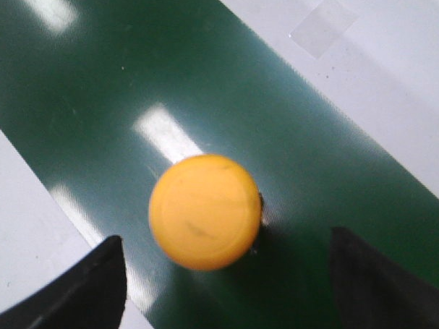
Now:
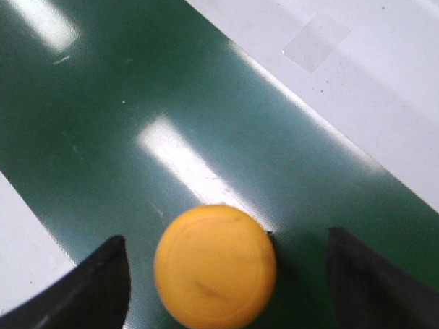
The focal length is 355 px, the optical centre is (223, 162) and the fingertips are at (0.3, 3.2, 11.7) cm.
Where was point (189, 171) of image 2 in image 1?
[185, 136]
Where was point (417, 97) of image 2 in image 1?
[420, 86]
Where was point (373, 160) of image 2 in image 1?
[374, 142]
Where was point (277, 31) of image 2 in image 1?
[285, 14]
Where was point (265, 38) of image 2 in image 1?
[273, 21]
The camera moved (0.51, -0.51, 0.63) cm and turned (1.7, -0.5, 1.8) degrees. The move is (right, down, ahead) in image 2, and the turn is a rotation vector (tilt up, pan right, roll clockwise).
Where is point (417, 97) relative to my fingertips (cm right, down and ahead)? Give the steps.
Match in image 1: (420, 86)
Lens distortion: small
Corrected for the turn = (420, 86) rotated by (-1.7, 0.5, -1.8) degrees = (421, 90)
Shift in y = 90 - 97 = -7 px, too small to triangulate
Estimated depth ~ 26.2 cm
Right of the camera ~ 14.2 cm
Down from the camera ~ -4.7 cm
Offset = (right, down, depth) - fingertips = (14.2, -4.7, 26.2) - (0.3, 3.2, 11.7) = (13.9, -7.9, 14.5) cm
If I closed now, would that point be between the fingertips? no
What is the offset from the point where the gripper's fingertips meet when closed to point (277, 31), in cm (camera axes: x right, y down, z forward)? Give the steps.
Match in image 1: (285, 14)
Lens distortion: small
Corrected for the turn = (285, 14) rotated by (-1.7, 0.5, -1.8) degrees = (283, 24)
Shift in y = 24 - 31 = -7 px, too small to triangulate
Estimated depth ~ 28.6 cm
Right of the camera = (x - centre x) * depth / focal length = (277 - 223) * 28.6 / 355 = 4.4 cm
Down from the camera = (y - centre y) * depth / focal length = (31 - 162) * 28.6 / 355 = -10.6 cm
Offset = (right, down, depth) - fingertips = (4.4, -10.6, 28.6) - (0.3, 3.2, 11.7) = (4.1, -13.8, 16.9) cm
If I closed now, would that point be between the fingertips? no
